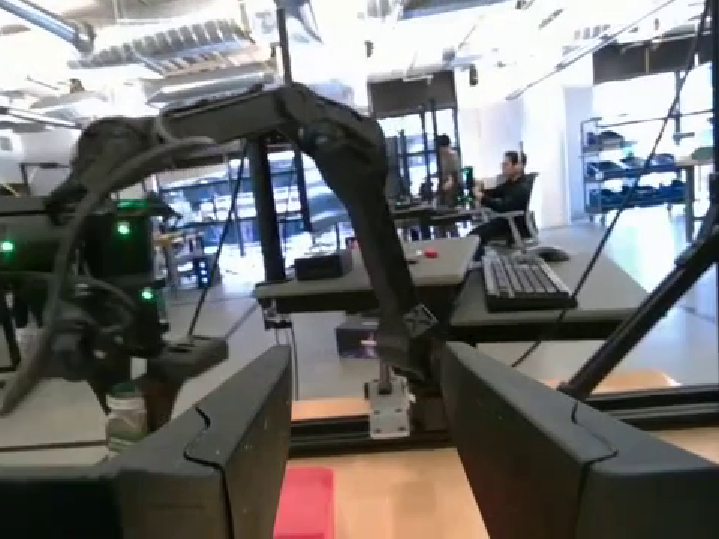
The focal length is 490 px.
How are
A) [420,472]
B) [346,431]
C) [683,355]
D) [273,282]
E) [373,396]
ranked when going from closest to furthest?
[420,472] → [346,431] → [373,396] → [273,282] → [683,355]

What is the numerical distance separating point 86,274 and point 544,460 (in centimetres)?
39.2

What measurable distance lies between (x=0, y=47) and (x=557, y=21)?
4.953 metres

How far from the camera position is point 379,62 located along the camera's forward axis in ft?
15.958

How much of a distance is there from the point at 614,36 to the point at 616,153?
3.593 feet

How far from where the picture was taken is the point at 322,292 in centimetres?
101.2

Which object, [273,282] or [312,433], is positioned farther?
[273,282]

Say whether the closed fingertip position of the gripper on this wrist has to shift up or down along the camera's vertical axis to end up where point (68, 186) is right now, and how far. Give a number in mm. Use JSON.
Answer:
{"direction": "up", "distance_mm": 83}

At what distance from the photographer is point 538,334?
2.874 ft

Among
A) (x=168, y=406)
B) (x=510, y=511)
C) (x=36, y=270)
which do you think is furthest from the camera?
(x=168, y=406)

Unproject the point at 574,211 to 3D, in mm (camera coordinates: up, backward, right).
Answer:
(588, -5156, 2185)

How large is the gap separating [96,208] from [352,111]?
0.268 m

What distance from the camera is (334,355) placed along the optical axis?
348.3 cm

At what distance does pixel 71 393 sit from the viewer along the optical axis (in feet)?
10.934

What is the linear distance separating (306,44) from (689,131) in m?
5.092

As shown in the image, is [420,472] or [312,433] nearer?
[420,472]

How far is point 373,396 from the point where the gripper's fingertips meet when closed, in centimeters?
64.3

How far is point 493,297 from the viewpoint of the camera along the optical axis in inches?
36.95

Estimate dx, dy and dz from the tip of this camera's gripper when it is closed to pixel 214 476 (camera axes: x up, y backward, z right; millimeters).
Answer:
(-4, 55, -17)

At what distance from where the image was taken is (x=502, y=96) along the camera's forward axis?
5.025 metres

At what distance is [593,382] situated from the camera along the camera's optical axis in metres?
0.603

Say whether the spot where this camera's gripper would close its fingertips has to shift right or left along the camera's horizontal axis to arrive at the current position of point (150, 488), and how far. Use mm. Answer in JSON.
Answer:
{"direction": "left", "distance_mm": 18}

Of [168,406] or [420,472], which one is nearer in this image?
[168,406]

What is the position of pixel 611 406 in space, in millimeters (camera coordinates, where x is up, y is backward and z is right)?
(-176, -644, 321)

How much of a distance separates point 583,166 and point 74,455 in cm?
506.2

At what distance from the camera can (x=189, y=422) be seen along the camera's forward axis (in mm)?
67

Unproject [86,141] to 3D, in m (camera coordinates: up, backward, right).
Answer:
(0.098, -0.354, -0.209)
